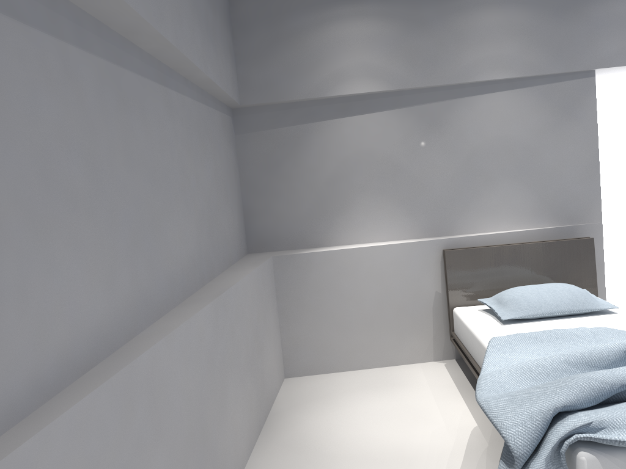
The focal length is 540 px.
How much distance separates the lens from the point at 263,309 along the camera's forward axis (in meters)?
3.44

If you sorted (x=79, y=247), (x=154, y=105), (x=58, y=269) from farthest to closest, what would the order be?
(x=154, y=105) > (x=79, y=247) > (x=58, y=269)

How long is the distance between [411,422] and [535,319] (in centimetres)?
103

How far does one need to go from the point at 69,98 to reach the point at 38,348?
29.0 inches

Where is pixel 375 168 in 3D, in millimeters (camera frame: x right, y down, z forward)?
(466, -493, 4033)

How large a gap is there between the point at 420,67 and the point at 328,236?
54.8 inches

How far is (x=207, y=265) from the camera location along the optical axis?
2.96 meters

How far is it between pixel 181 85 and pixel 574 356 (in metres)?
2.25

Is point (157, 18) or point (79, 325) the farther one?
point (157, 18)

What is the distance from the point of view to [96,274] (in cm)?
167

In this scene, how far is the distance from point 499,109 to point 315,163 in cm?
140

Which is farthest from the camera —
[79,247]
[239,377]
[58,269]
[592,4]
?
[592,4]

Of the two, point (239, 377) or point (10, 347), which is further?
point (239, 377)

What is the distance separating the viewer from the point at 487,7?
3.83 metres

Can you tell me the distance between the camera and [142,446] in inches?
64.5

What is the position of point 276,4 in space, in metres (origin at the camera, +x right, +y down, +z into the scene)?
(-0.26, -1.64, 3.86)

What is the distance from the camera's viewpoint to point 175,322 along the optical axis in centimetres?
207

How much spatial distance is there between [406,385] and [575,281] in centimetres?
141

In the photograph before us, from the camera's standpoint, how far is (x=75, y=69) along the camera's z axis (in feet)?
5.41

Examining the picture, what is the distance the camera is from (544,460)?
179 cm

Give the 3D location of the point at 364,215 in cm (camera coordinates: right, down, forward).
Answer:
(38, -14, 407)

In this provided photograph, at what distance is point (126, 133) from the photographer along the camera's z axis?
2.00 m

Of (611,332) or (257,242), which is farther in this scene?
(257,242)
